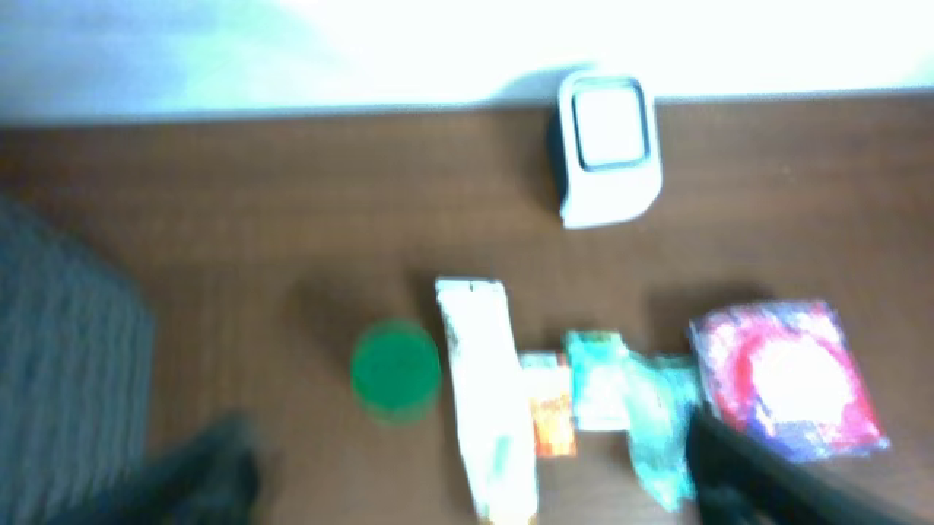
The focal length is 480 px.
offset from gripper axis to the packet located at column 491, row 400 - 1.8 cm to the right; 19.5 cm down
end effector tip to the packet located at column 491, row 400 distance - 29.7 cm
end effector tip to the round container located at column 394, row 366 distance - 25.5 cm
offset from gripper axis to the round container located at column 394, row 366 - 5.3 cm to the left; 14.5 cm down
